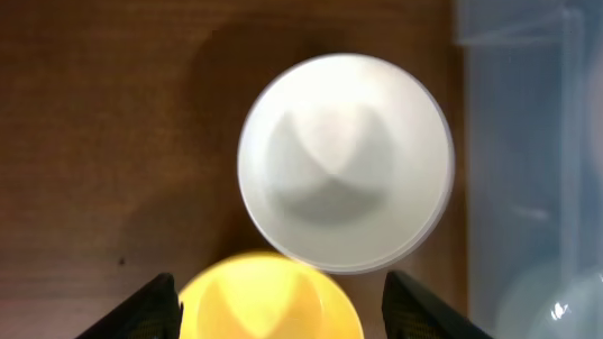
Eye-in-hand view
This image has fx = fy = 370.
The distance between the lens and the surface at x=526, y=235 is 10.5in.
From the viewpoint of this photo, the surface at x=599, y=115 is 10.3in away.
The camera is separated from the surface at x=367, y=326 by 10.3in.
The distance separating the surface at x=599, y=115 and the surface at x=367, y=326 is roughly 8.7in.
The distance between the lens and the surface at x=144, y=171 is 9.1in.
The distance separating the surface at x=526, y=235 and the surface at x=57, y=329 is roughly 13.0in.
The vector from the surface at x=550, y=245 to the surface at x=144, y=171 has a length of 11.4in.
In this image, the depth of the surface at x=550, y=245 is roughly 10.6in.
